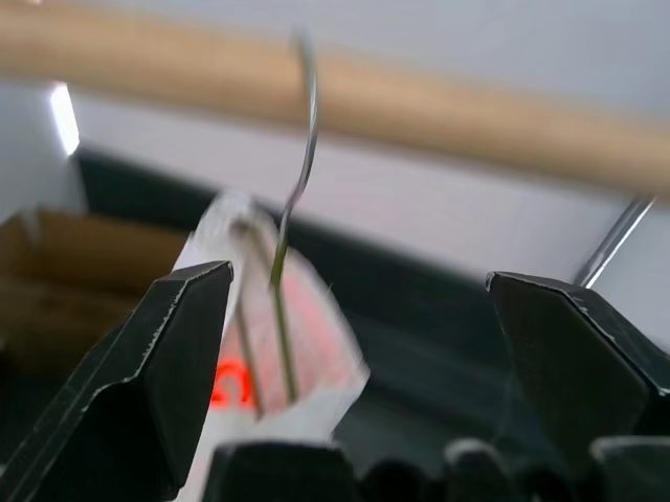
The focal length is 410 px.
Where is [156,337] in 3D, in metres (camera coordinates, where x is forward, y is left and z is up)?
(0.064, 0.027, -0.014)

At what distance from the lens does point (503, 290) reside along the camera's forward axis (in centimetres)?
9.8

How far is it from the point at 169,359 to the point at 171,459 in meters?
0.02

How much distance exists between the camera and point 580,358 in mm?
71

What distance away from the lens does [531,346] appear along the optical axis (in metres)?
0.09

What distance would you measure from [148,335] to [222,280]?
3.2 centimetres

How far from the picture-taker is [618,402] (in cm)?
6.3

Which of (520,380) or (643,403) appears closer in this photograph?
(643,403)

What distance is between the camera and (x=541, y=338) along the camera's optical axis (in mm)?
82

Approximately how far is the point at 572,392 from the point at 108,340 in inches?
3.12

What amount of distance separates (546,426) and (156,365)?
0.07 metres

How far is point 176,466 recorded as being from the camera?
6.6cm

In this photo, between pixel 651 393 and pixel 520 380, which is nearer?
pixel 651 393

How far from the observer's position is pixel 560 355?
3.00 inches

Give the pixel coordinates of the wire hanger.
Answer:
[308,160]

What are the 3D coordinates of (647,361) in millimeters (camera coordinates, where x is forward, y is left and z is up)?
(61, -48, -17)

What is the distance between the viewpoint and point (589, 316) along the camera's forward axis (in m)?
0.07
